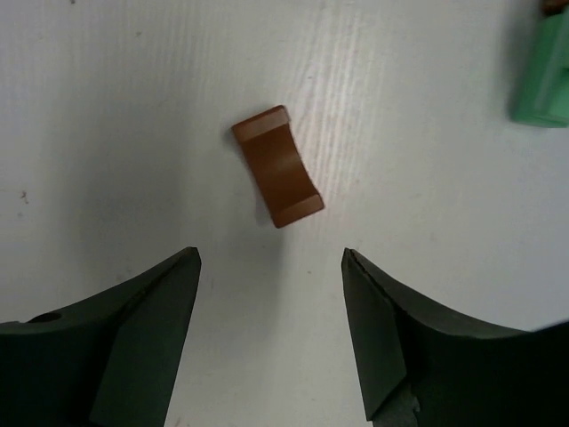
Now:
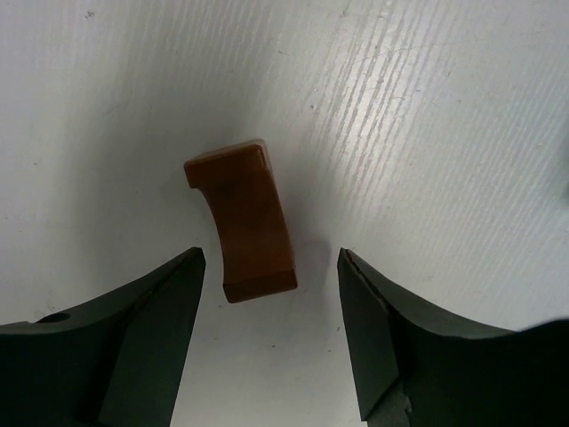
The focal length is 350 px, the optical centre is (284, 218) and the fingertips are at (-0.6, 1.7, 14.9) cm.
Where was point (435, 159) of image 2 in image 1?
[405, 102]
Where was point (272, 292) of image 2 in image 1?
[306, 214]
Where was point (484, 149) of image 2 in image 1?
[439, 89]
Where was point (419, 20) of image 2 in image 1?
[376, 3]
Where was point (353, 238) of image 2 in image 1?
[356, 172]
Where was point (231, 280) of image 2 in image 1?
[274, 210]
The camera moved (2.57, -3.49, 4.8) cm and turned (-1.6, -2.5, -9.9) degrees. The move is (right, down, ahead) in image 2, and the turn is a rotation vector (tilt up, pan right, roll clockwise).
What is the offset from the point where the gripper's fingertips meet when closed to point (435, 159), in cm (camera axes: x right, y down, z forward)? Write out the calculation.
Match in image 1: (405, 102)
Lens distortion: small
With the camera's turn undone = (405, 102) rotated by (1.6, 2.5, 9.9) degrees = (443, 114)
Disparity in y = 114 − 159 = -45 px
Pixels from centre = 114 − 218 = -104 px
Depth = (focal length × move down − pixels from centre × move ahead) / disparity = (350 × (-3.49) − (-104) × 4.8) / (-45) = (-1221.5 − (-499.2)) / (-45) = -722.3 / (-45) = 16.1 cm
Right of the camera = (x − centre x) × depth / focal length = (435 − 284) × 16.1 / 350 = 6.9 cm
Down from the camera = (y − centre y) × depth / focal length = (159 − 218) × 16.1 / 350 = -2.7 cm
From the fingertips = (right, down, depth) − fingertips = (6.9, -2.7, 16.1) − (-0.6, 1.7, 14.9) = (7.5, -4.4, 1.2) cm
Would closing now pinch that exact spot? no
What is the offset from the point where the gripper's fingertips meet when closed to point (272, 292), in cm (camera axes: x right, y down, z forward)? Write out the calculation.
Match in image 1: (306, 214)
Lens distortion: small
With the camera's turn undone = (306, 214) rotated by (1.6, 2.5, 9.9) degrees = (323, 209)
Disparity in y = 209 − 292 = -83 px
Pixels from centre = 209 − 218 = -9 px
Depth = (focal length × move down − pixels from centre × move ahead) / disparity = (350 × (-3.49) − (-9) × 4.8) / (-83) = (-1221.5 − (-43.2)) / (-83) = -1178.3 / (-83) = 14.2 cm
Right of the camera = (x − centre x) × depth / focal length = (272 − 284) × 14.2 / 350 = -0.5 cm
Down from the camera = (y − centre y) × depth / focal length = (292 − 218) × 14.2 / 350 = 3.0 cm
From the fingertips = (right, down, depth) − fingertips = (-0.5, 3.0, 14.2) − (-0.6, 1.7, 14.9) = (0.1, 1.3, -0.7) cm
Would closing now pinch that exact spot? yes
